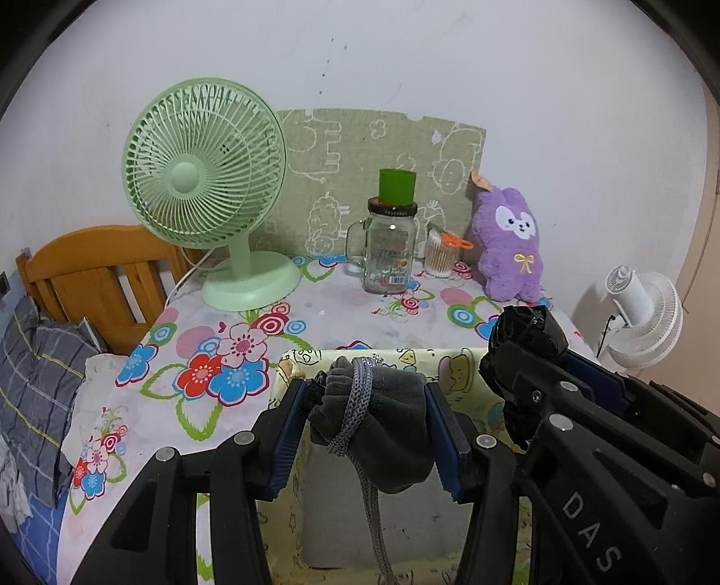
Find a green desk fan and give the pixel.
(x=201, y=171)

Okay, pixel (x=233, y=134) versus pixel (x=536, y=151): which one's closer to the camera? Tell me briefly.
The nearer to the camera, of pixel (x=233, y=134) and pixel (x=536, y=151), is pixel (x=233, y=134).

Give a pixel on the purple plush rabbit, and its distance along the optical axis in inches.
(x=510, y=253), 16.2 in

